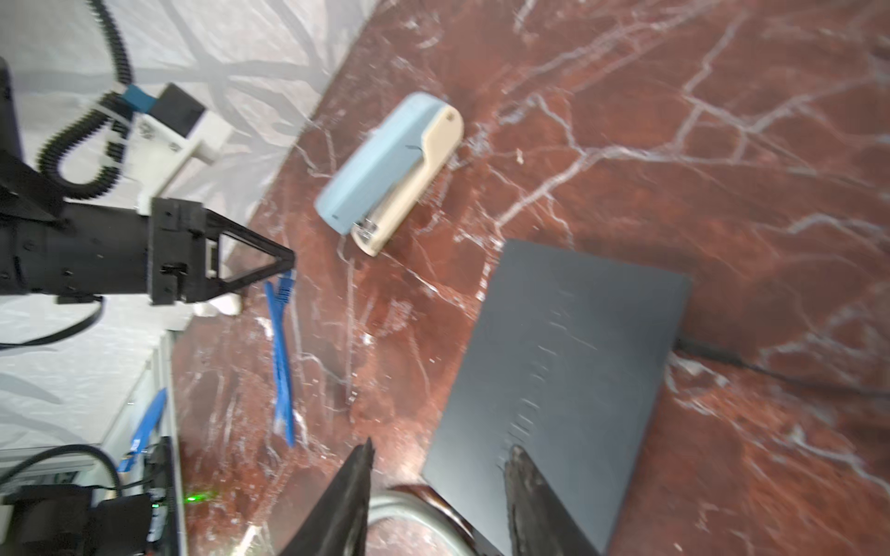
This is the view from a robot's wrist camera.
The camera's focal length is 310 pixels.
[request] What move do the gripper fingers need, in their own frame, to reach the stapler at (369, 195), in m?
[reply] 0.055 m left / 0.024 m up / 0.224 m forward
